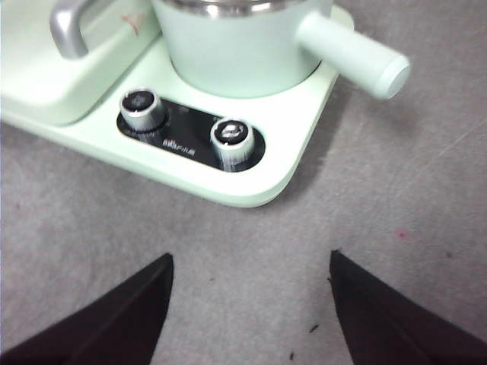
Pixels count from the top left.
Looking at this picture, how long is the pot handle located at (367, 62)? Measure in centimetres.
8.7cm
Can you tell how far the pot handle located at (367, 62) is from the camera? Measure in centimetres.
23.2cm
